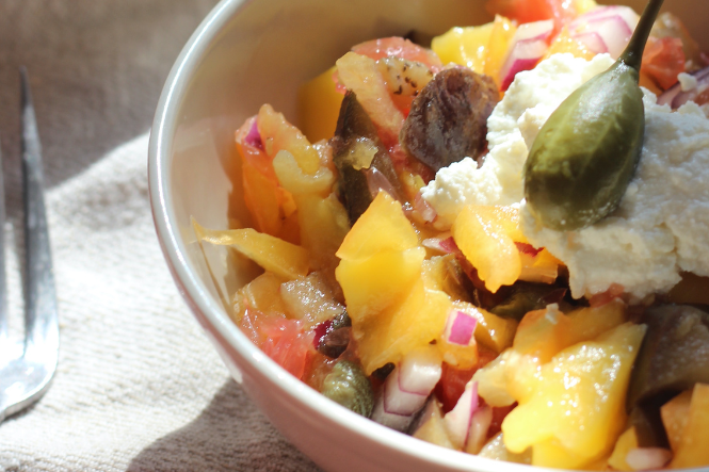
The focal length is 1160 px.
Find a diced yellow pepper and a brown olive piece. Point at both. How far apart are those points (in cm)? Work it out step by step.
Diced yellow pepper: pixel (573, 400), depth: about 14.6 cm
Brown olive piece: pixel (450, 117), depth: about 17.6 cm
Offset across the image: about 4.0 cm
Depth offset = 17.6 - 14.6 = 3.0 cm
Straight-line distance = sqrt(offset across the image^2 + depth offset^2) = sqrt(4.0^2 + 3.0^2) = 5.0 cm
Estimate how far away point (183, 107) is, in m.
0.172
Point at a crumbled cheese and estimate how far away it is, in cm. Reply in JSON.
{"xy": [511, 136], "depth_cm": 17.2}
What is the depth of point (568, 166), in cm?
15.3
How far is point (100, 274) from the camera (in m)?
0.214
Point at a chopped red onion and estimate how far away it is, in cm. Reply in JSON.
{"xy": [703, 83], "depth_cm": 18.5}
